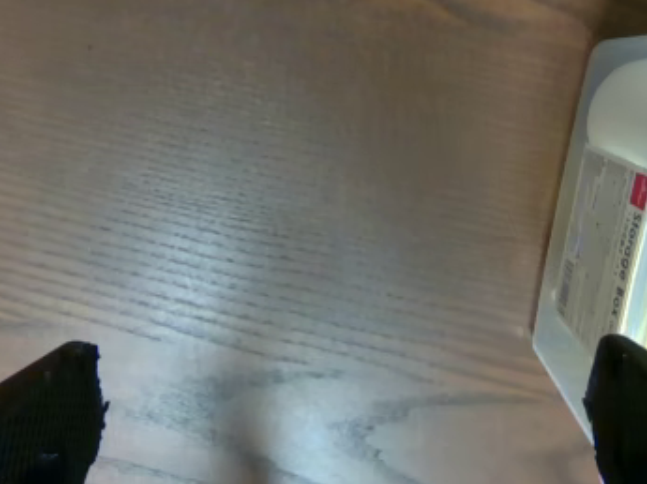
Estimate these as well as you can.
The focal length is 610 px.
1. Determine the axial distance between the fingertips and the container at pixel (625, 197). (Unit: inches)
~5.1 in
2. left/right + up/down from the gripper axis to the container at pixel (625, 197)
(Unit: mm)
Right: 112 mm, down: 44 mm
